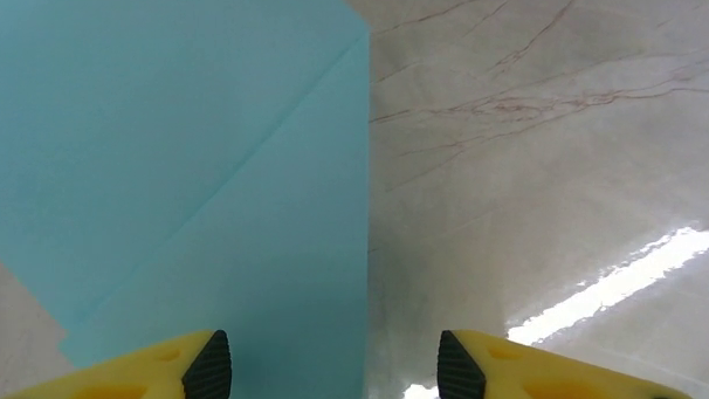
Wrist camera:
Which way is the paper @ <142, 43> from the fingertips, left or right, and how far in centimeters?
left 5.6

How far forward of the tool tip is the paper @ <142, 43>, along the tool axis in centimeters? Number only.
7.1

